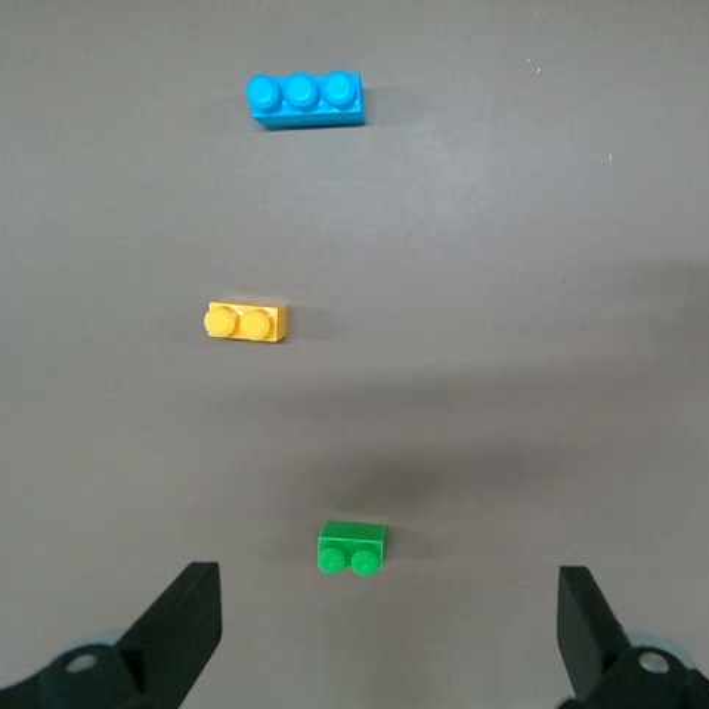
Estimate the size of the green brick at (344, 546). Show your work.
Actual span ~ 6.5 cm
Edges: (318, 545), (384, 550)
Apparent span = sqrt((384 - 318)**2 + (550 - 545)**2) = 66 px
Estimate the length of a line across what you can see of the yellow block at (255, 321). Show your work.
Actual span ~ 7.0 cm
Edges: (204, 320), (285, 323)
Apparent span = sqrt((285 - 204)**2 + (323 - 320)**2) = 81 px
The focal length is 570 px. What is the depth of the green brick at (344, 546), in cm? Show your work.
Depth = focal length * actual span / apparent span = 570 * 6.5 / 66 = 56.1 cm
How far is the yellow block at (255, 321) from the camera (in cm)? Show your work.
Depth = focal length * actual span / apparent span = 570 * 7.0 / 81 = 49.3 cm
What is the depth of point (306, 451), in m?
0.57
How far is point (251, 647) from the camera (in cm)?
61.0
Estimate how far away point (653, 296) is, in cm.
55.0
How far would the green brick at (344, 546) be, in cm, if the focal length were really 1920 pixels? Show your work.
Depth = focal length * actual span / apparent span = 1920 * 6.5 / 66 = 189.1 cm
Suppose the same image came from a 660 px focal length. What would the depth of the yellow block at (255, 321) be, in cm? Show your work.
Depth = focal length * actual span / apparent span = 660 * 7.0 / 81 = 57.0 cm
